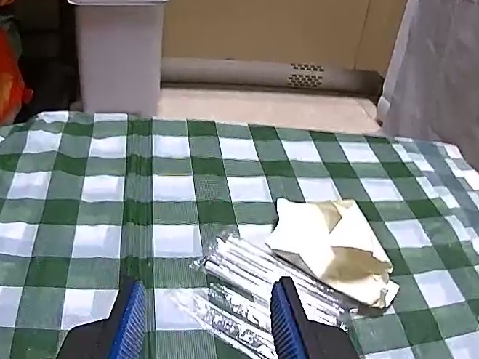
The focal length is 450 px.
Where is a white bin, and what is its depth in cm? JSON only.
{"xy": [118, 3], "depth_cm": 74.5}
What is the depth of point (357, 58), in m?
1.174
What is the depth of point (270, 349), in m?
0.238
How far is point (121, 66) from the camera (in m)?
0.850
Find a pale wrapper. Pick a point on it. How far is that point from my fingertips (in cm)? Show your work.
Where the fingertips would meet: at (209, 292), depth ~ 13.1 cm
Pale wrapper: at (328, 239), depth ~ 27.6 cm
Forward = object depth - fingertip depth = 27.6 - 13.1 = 14.5 cm
Right of the fingertips ~ 7.5 cm
Down from the fingertips ~ 0.5 cm
Distance = sqrt(forward**2 + right**2 + down**2) = sqrt(14.5**2 + 7.5**2 + 0.5**2) = 16.3 cm
